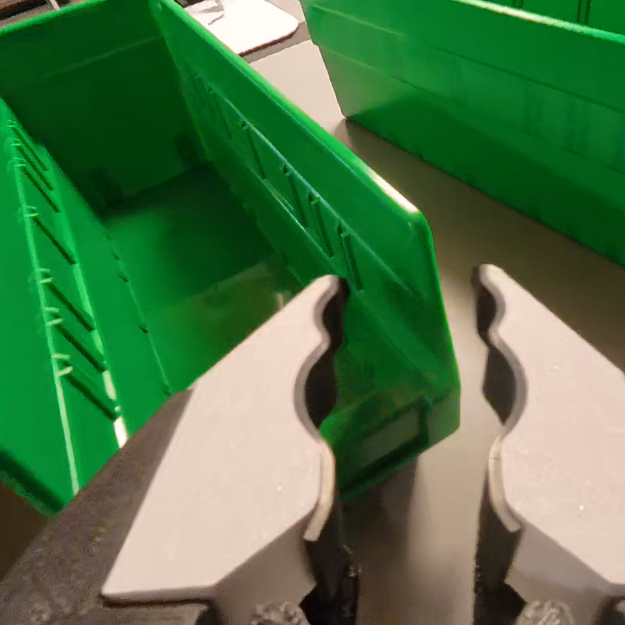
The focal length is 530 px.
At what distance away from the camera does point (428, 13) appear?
0.778 ft

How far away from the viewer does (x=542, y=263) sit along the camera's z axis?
24.0 cm

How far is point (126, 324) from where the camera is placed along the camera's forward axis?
9.92 inches

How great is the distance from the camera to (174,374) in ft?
0.835

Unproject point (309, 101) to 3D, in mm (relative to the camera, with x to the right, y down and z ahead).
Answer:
(2, -159, 414)

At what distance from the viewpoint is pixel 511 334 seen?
4.03 inches

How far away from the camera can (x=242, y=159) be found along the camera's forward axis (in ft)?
0.910

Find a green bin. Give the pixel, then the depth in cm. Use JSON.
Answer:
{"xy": [165, 225], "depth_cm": 34.2}

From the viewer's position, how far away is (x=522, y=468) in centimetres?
7.3

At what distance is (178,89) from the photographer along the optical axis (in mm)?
351

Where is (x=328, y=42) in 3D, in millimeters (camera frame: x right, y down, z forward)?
(13, -163, 333)
